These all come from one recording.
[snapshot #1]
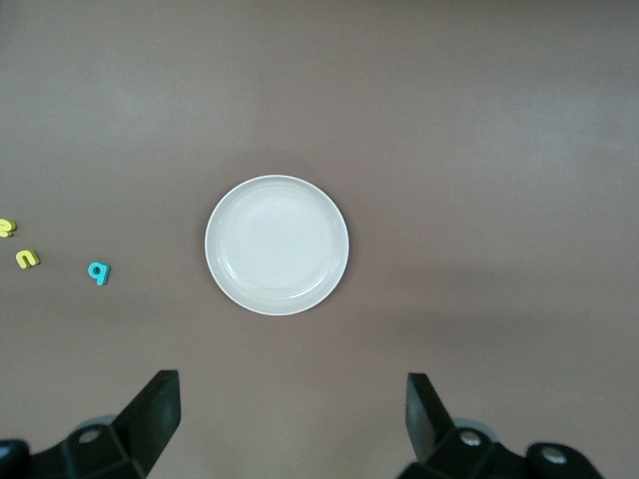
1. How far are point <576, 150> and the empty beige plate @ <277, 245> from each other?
445 millimetres
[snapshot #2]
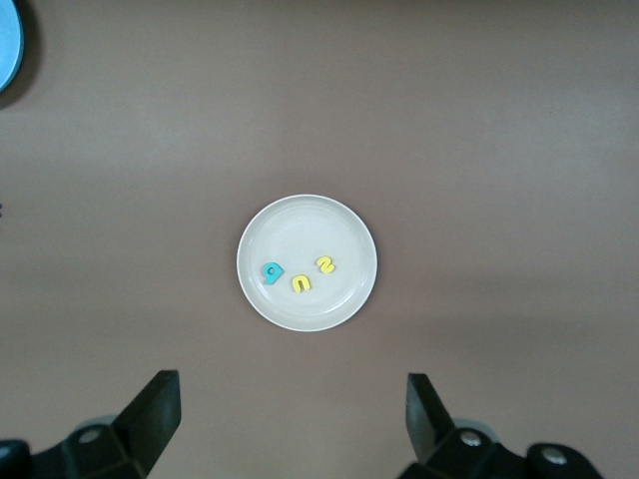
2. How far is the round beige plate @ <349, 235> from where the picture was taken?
553 millimetres
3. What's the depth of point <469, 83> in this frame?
527 millimetres
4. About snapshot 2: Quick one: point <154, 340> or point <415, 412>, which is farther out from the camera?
point <154, 340>
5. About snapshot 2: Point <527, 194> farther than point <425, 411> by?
426 millimetres
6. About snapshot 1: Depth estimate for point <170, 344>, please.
579 millimetres
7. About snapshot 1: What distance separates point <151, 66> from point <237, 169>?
174 millimetres
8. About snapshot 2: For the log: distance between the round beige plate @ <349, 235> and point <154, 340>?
343 millimetres
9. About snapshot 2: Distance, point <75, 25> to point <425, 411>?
660 millimetres
